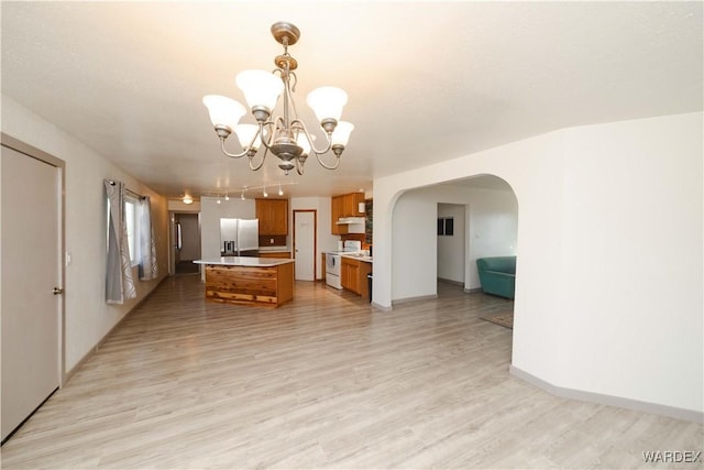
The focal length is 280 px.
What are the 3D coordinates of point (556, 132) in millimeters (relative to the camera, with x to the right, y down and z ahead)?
(1771, -888, 2424)

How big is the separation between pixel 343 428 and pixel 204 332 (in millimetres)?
2658

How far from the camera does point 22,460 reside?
1.70 metres

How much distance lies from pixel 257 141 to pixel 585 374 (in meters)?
3.44

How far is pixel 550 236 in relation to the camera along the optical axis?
8.22 feet

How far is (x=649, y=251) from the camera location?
2.20 meters

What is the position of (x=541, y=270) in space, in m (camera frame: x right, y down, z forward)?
(1.76, 0.33, 2.59)

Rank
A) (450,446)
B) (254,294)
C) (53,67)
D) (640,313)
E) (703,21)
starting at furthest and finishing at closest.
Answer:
(254,294) > (640,313) > (450,446) > (53,67) > (703,21)

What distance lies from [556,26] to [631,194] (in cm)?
183

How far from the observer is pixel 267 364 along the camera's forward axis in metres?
2.93

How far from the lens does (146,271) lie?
187 inches

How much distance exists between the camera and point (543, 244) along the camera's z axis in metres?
2.56

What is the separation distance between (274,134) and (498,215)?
264 inches

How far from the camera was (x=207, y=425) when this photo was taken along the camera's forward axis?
2020 mm

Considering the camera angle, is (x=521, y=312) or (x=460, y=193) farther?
(x=460, y=193)

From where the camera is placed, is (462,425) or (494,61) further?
(462,425)

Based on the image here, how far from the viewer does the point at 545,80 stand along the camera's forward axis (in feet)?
5.24

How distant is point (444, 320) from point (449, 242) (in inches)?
134

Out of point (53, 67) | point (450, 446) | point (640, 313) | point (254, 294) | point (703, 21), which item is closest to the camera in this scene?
point (703, 21)

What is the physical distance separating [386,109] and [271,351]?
2832mm

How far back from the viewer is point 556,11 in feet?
3.60

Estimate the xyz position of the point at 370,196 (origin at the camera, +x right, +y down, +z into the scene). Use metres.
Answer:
(0.47, -0.99, 7.16)

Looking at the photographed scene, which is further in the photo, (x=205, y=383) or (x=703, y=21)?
(x=205, y=383)
